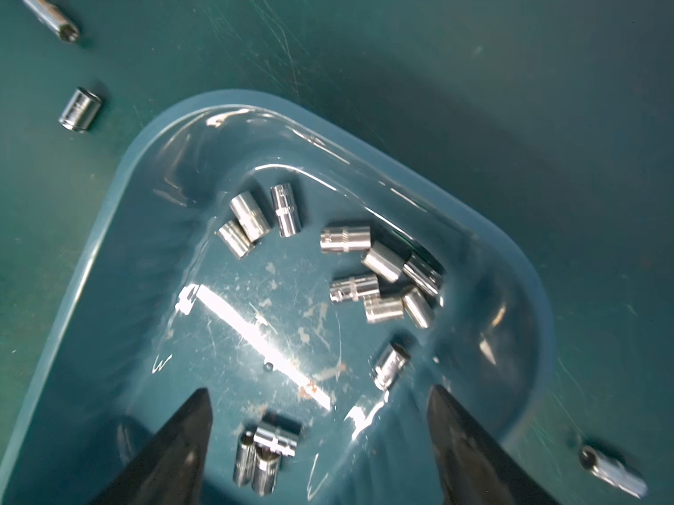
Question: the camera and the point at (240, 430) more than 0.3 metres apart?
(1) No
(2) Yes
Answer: (1)

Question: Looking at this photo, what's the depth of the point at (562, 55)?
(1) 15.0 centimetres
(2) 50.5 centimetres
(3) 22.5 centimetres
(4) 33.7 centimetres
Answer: (1)

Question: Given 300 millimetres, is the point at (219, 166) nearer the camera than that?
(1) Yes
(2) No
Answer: (1)

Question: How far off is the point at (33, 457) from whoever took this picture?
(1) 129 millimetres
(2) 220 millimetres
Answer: (1)

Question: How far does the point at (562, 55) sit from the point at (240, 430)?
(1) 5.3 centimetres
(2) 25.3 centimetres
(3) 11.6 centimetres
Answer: (2)

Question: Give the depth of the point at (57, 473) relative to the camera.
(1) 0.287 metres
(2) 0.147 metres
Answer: (2)

